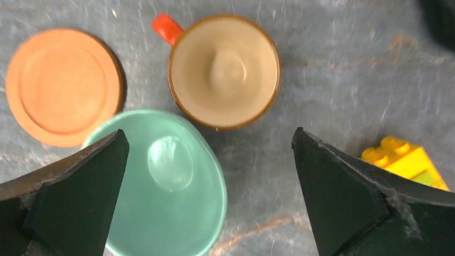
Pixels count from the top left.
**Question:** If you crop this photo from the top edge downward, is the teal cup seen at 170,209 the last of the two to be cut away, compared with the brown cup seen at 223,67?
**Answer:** yes

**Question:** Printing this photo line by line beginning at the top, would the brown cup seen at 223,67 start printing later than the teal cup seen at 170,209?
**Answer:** no

